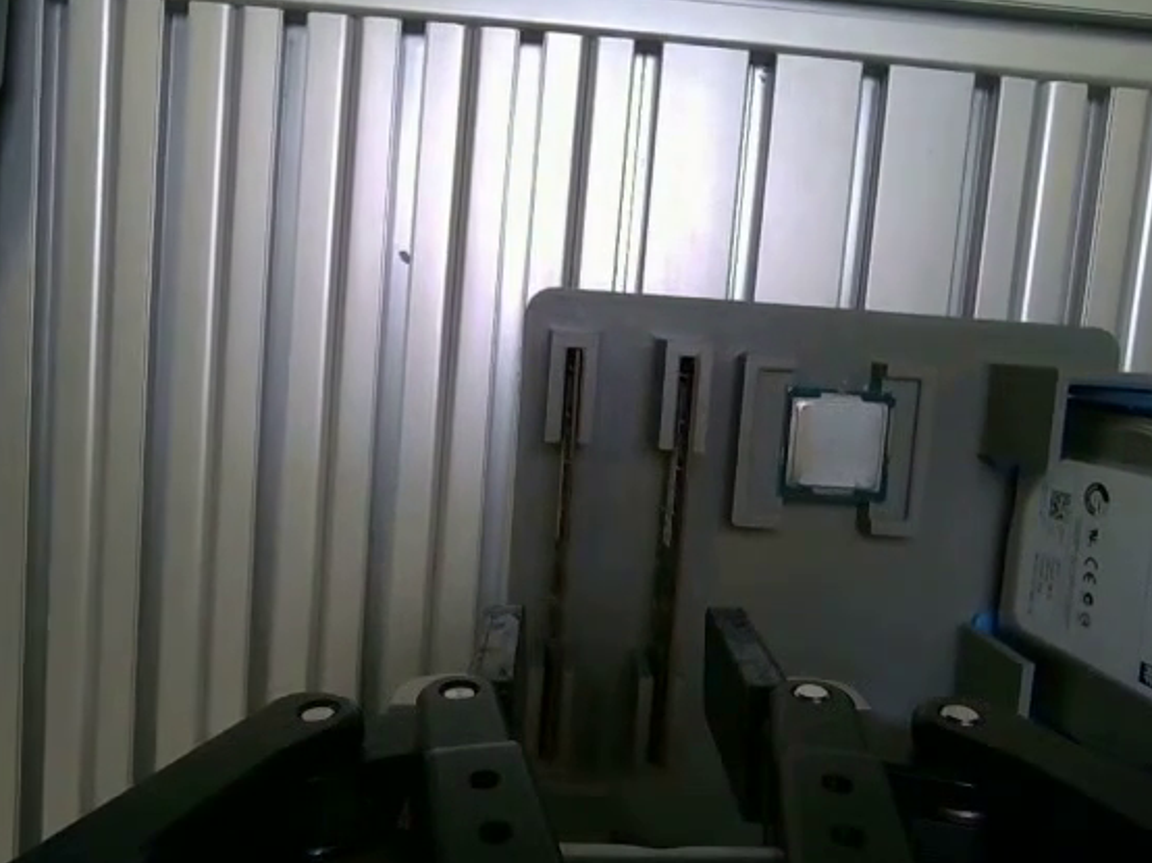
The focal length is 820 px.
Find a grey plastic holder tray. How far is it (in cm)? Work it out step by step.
Location: (857, 593)
Opposite edges: (510, 558), (996, 593)
Apparent span = √((996 − 510)² + (593 − 558)²) = 487 px
Real span ≈ 17.2 cm
Depth = focal length × real span ÷ apparent span = 820 × 17.2 ÷ 487 = 29.0 cm
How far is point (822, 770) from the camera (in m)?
0.089
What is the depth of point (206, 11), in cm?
27.3
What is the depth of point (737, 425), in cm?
27.7
